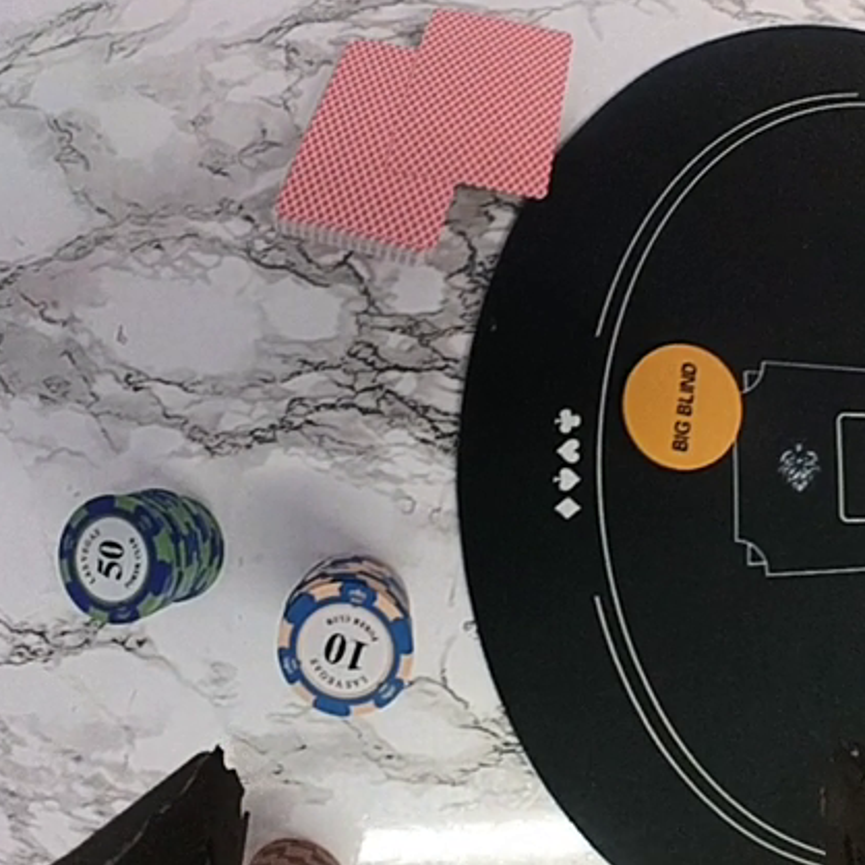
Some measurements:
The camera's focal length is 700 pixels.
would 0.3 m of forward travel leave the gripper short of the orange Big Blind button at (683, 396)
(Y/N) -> N
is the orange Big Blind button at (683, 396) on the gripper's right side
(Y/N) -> Y
